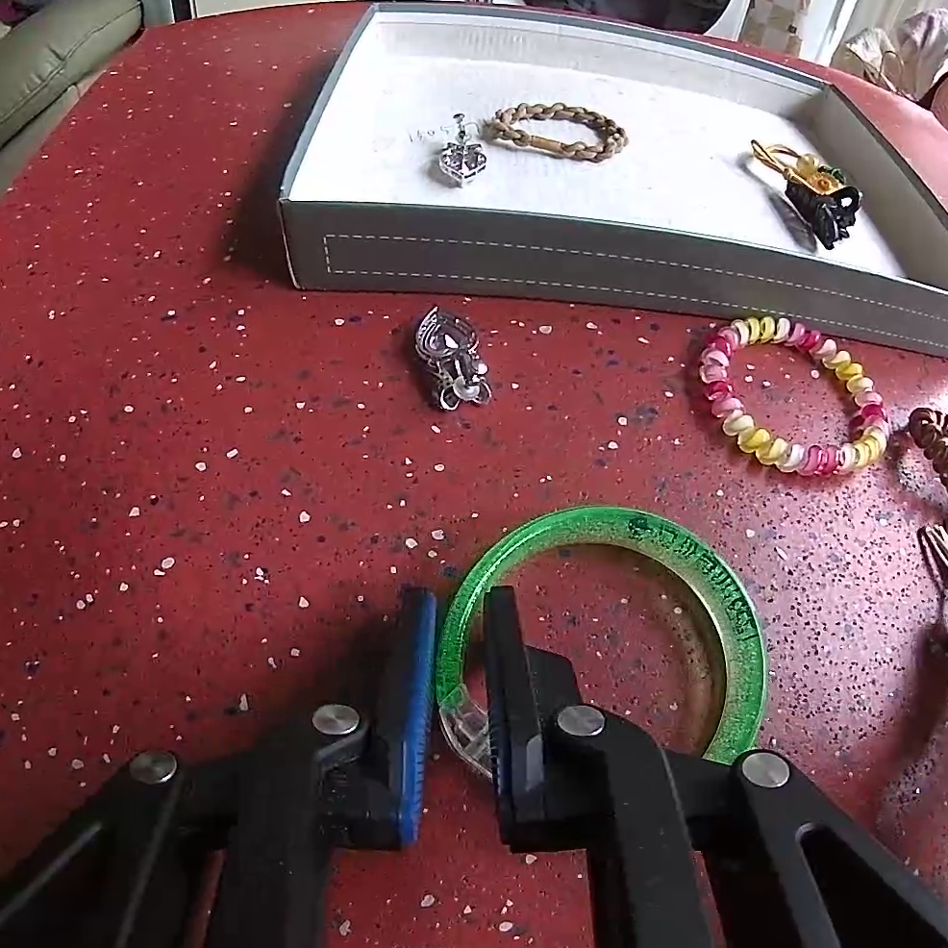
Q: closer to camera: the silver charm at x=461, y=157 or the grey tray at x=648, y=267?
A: grey tray
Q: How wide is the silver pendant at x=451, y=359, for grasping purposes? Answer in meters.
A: 0.017
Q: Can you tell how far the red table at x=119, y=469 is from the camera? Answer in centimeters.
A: 14.7
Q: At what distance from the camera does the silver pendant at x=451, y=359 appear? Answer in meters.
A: 0.163
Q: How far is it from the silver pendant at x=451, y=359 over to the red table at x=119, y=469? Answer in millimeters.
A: 99
